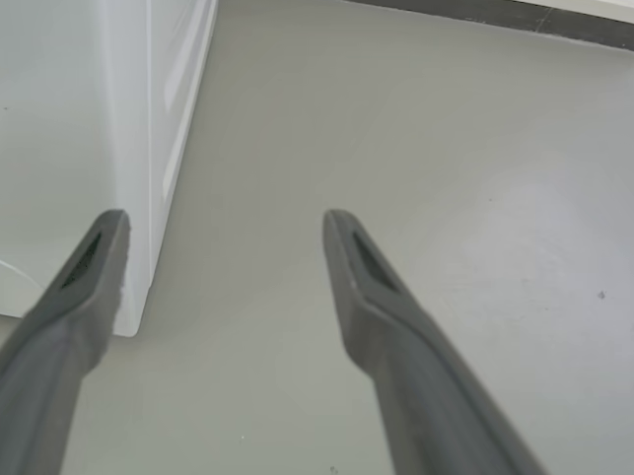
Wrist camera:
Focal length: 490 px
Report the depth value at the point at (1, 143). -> It's about 0.184 m away.
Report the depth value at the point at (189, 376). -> It's about 0.391 m away.
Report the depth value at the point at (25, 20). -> It's about 0.137 m away.
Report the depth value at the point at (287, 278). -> It's about 0.467 m away.
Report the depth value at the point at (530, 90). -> It's about 0.727 m away.
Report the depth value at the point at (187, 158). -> It's about 0.518 m away.
